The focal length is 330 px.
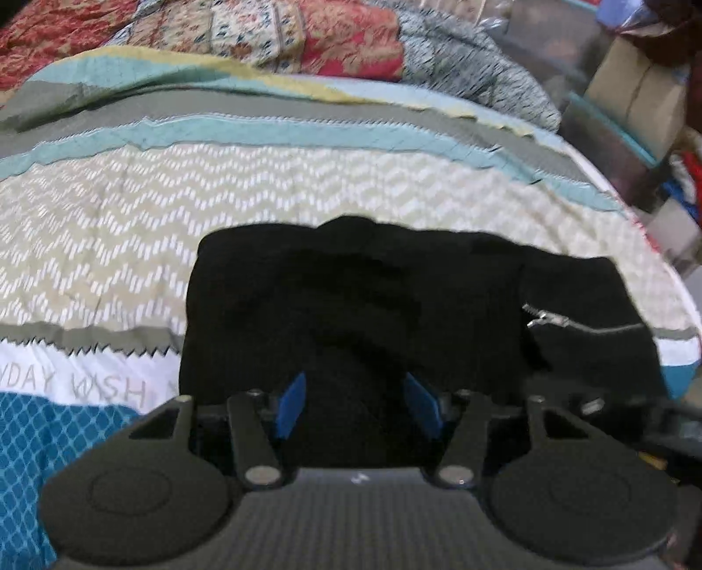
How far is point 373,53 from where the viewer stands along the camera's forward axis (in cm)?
52.6

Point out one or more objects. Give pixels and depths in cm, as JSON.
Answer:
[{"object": "bed quilt", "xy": [219, 184], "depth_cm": 29.8}, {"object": "black pants", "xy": [351, 298], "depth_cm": 19.0}, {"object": "silver zipper", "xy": [583, 327], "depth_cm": 23.2}, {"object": "red patterned blanket", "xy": [342, 39], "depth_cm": 48.7}]

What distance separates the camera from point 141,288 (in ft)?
0.67

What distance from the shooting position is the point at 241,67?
0.44 metres

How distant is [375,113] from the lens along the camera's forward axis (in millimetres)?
467

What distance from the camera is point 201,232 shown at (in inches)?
10.06

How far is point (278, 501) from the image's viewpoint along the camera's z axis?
0.166 feet

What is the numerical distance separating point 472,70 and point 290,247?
29.40 inches

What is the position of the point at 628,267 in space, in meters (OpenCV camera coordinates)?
(0.414, -0.053, 0.375)

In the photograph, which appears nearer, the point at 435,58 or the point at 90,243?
the point at 90,243

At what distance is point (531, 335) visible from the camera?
0.709 feet

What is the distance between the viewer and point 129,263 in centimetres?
21.4

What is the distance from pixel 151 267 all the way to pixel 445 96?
65.6cm

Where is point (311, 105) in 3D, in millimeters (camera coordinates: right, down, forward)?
(-76, -316, 455)

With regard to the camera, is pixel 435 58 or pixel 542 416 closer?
pixel 542 416

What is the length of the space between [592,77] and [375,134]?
0.86 m

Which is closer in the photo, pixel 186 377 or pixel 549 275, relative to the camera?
pixel 186 377

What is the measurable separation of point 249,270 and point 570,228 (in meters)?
0.43
